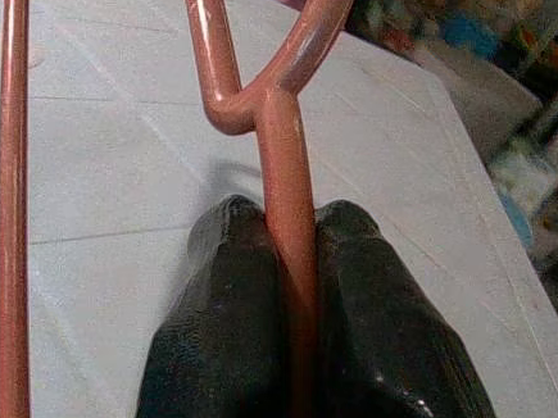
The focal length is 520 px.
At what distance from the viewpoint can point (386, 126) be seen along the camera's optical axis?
499 millimetres

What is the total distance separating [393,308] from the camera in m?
0.066

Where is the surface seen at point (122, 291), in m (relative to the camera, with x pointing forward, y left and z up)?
(0.217, 0.066, -0.035)

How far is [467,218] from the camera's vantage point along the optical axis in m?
0.414

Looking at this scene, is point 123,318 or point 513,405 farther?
point 513,405

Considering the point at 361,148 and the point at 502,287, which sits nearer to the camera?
the point at 502,287

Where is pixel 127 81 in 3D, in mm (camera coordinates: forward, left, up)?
(358, 106, 90)

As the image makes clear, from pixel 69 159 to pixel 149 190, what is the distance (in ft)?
0.146

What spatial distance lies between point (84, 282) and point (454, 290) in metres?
0.222

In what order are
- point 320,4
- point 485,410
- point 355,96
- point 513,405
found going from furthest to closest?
point 355,96 > point 513,405 > point 320,4 > point 485,410

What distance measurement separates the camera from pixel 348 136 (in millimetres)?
444

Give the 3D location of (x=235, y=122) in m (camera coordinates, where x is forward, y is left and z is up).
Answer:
(0.100, 0.009, 0.017)

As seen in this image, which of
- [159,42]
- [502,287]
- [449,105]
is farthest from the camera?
[449,105]

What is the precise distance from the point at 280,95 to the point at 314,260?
0.101 ft

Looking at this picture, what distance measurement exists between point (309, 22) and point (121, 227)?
177 mm

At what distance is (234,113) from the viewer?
3.92 inches

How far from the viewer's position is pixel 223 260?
0.071 meters

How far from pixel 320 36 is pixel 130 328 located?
0.497ft

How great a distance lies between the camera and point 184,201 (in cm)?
27.9

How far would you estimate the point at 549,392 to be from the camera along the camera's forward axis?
293 millimetres

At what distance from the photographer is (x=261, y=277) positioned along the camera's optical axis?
2.73 inches

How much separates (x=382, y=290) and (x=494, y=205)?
42.1cm

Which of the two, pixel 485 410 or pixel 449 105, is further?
pixel 449 105
